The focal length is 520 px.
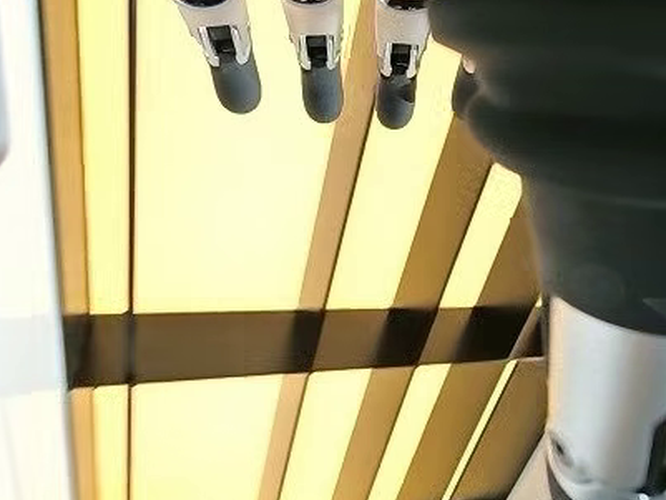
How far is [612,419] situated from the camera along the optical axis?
2.65 inches

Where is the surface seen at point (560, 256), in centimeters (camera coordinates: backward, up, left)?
(-6.1, -0.1, -2.7)

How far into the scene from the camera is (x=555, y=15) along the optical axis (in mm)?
48

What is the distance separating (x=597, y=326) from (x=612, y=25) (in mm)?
35

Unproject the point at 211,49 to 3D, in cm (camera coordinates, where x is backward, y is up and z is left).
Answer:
(-14.3, 5.5, 3.3)

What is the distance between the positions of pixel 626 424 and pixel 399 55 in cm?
12.7

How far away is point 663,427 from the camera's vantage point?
0.066 metres

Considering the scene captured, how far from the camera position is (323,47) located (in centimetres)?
14.7

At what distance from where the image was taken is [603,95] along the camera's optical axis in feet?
0.163

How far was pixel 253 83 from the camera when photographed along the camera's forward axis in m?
0.160

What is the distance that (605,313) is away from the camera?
0.061 m

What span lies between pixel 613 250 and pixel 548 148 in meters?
0.014

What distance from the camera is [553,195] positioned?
0.058m

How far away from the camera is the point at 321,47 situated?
0.482 ft

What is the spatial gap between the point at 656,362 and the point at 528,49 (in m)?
0.040

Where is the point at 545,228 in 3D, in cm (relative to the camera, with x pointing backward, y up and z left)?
(-6.1, 0.3, -2.5)
